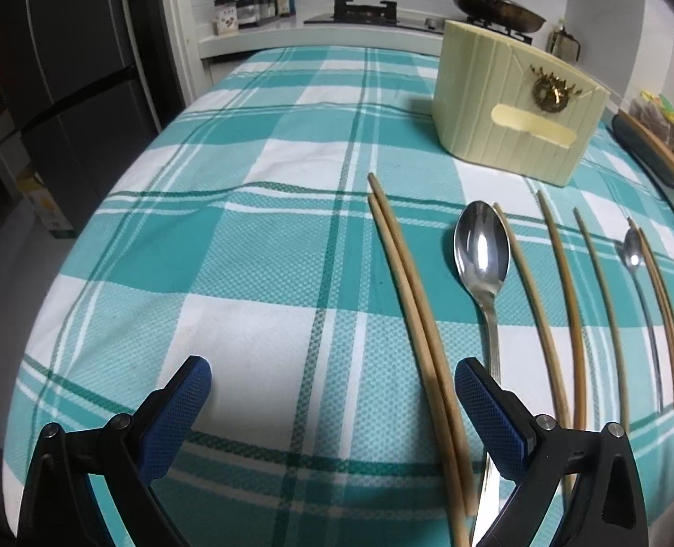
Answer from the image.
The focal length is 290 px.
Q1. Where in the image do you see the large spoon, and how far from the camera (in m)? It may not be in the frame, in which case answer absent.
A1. (483, 252), 0.156 meters

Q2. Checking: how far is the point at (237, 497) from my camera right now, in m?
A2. 0.095 meters.

